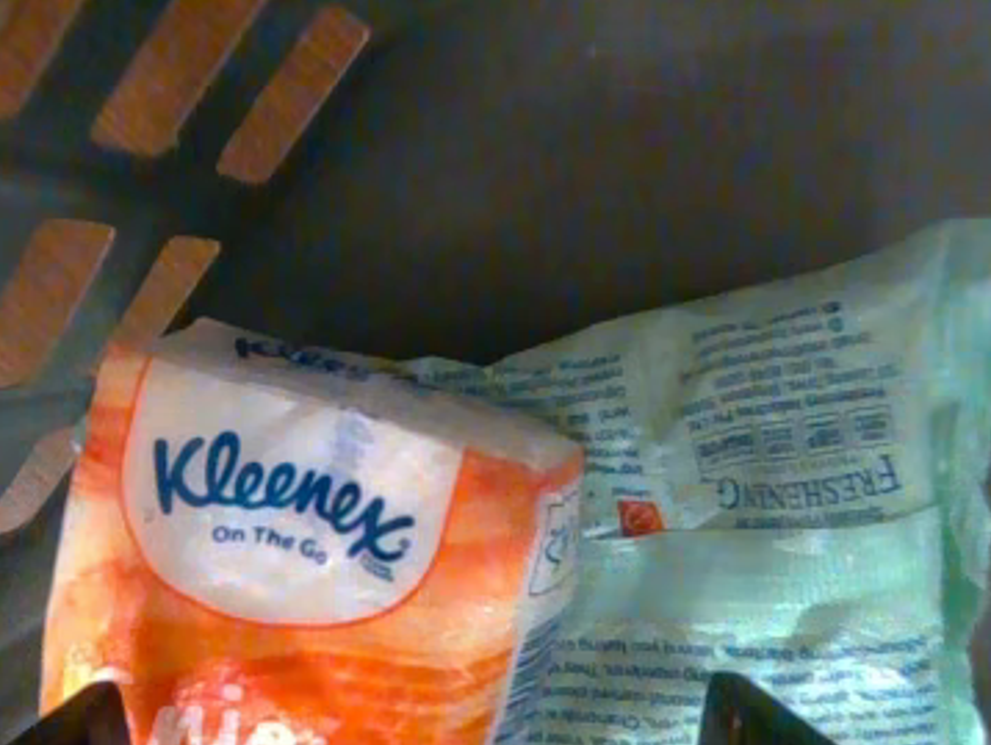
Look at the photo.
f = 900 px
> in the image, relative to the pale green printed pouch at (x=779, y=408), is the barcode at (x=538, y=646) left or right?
left
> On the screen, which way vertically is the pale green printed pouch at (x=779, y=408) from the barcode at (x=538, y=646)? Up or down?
up
